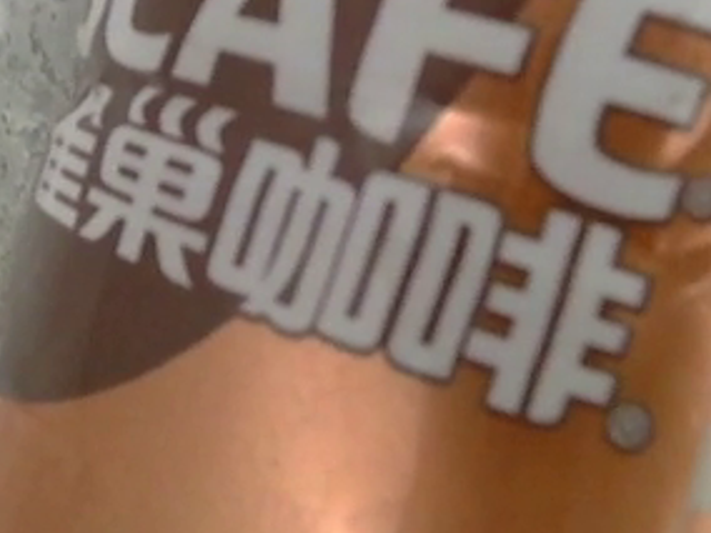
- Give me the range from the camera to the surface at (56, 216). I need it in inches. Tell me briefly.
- About 2.4 inches from the camera.
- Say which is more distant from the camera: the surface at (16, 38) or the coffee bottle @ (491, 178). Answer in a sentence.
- The surface at (16, 38) is further away.
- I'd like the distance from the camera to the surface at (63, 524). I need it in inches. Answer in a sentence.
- It's 2.3 inches away.
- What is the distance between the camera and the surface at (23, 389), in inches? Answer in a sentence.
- It's 2.4 inches away.
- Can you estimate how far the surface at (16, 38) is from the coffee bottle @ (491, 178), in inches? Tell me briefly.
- 2.6 inches
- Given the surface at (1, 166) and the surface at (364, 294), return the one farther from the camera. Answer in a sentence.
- I think the surface at (1, 166).
